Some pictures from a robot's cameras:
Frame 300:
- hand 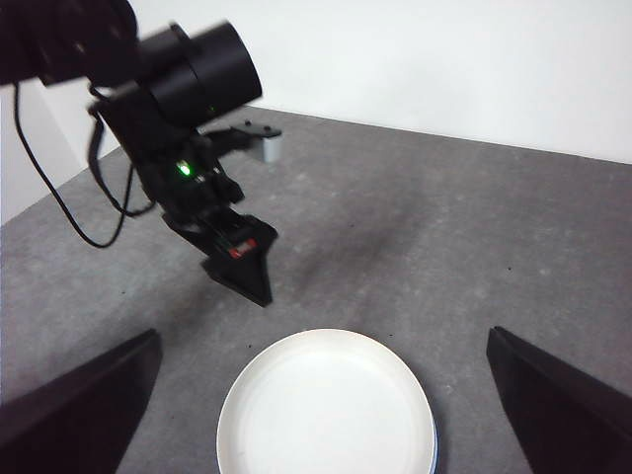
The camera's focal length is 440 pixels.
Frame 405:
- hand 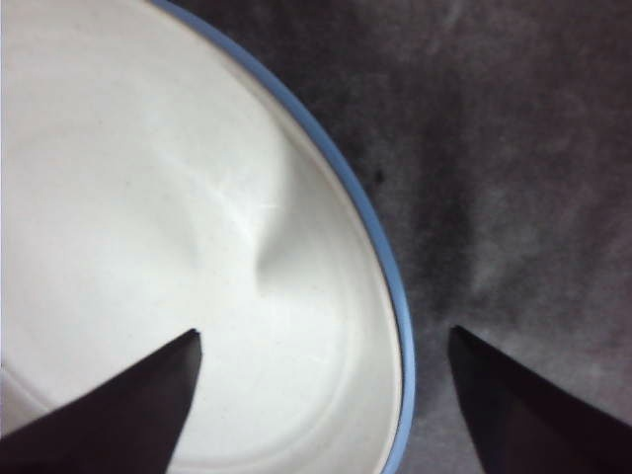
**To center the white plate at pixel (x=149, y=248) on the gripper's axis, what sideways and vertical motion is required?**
left: 2.4 inches, up: 0.4 inches

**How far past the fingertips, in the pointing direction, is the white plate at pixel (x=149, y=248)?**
1.6 inches

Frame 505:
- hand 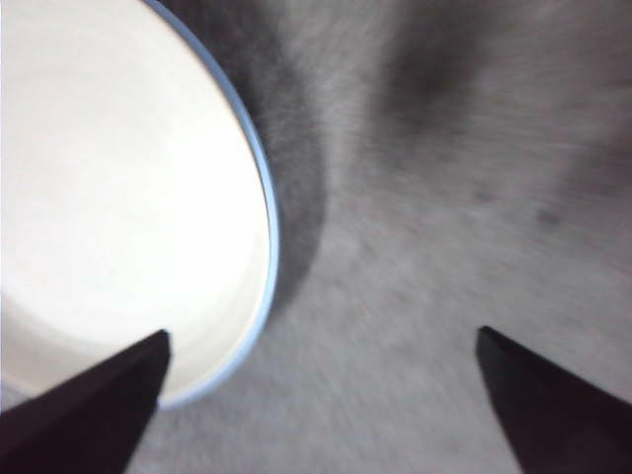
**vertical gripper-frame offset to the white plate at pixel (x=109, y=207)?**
up: 0.4 inches

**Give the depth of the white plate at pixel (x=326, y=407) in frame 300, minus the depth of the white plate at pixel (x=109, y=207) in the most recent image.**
9.9 inches

